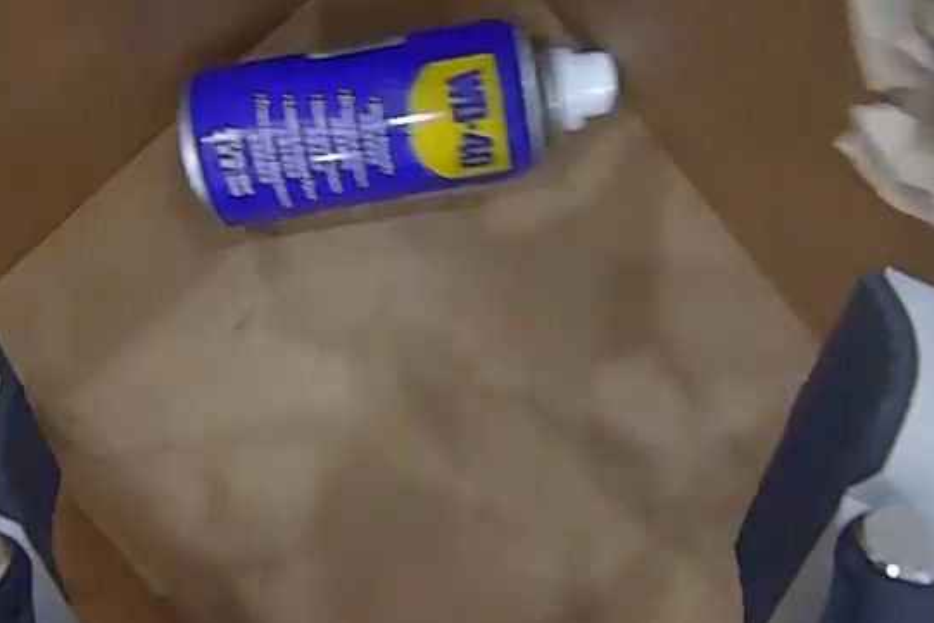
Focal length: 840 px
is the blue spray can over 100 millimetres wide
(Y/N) N
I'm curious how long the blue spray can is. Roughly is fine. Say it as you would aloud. One hundred seventeen millimetres
